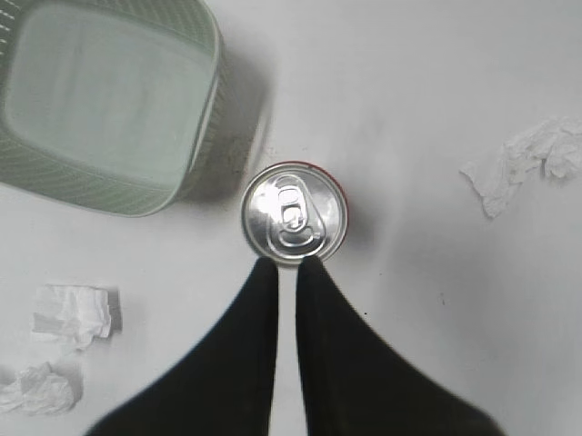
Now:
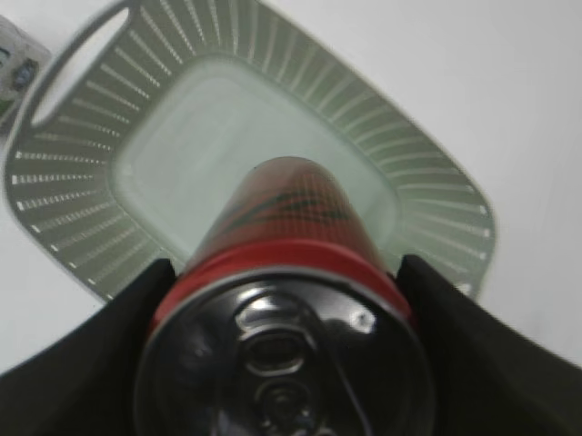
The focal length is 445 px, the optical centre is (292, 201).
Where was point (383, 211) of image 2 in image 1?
[212, 60]
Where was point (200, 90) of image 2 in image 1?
[38, 25]
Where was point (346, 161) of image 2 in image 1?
[166, 31]
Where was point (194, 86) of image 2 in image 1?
[32, 24]
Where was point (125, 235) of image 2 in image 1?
[15, 152]
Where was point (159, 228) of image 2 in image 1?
[48, 144]
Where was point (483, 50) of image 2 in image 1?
out of view
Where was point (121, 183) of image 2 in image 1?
[8, 119]
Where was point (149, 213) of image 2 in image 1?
[37, 135]
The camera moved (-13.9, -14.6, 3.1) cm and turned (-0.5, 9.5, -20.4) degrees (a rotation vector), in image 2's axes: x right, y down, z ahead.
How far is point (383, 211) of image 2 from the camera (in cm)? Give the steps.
Same point in image 1: (212, 60)
Lens distortion: small
Without the rotation = (212, 60) rotated by (0.5, -9.5, 20.4) degrees = (192, 18)
Shift in y = 18 - 211 = -193 px
Pixels from centre = 18 - 201 = -183 px
Depth = (focal length × move down - pixels from centre × move ahead) / shift = (445 × (-14.6) - (-183) × 3.1) / (-193) = (-6497 - (-567.3)) / (-193) = -5929.7 / (-193) = 30.7 cm
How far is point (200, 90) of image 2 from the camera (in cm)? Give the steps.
Same point in image 1: (38, 25)
Lens distortion: small
Without the rotation = (38, 25) rotated by (0.5, -9.5, 20.4) degrees = (21, -98)
Shift in y = -98 - 90 = -188 px
Pixels from centre = -98 - 201 = -299 px
Depth = (focal length × move down - pixels from centre × move ahead) / shift = (445 × (-14.6) - (-299) × 3.1) / (-188) = (-6497 - (-926.9)) / (-188) = -5570.1 / (-188) = 29.6 cm
